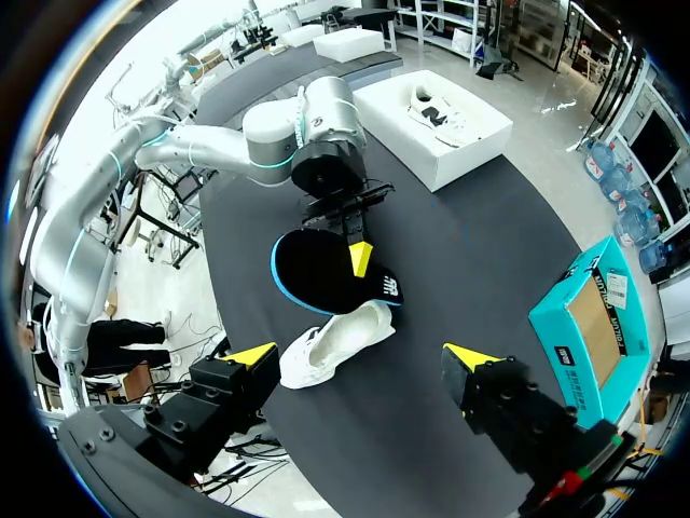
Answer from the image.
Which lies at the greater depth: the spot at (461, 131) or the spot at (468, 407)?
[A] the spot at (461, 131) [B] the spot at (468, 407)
A
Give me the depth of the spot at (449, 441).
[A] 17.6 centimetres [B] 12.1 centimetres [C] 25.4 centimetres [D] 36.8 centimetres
D
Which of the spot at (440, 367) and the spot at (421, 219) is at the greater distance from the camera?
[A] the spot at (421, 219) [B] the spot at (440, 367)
A
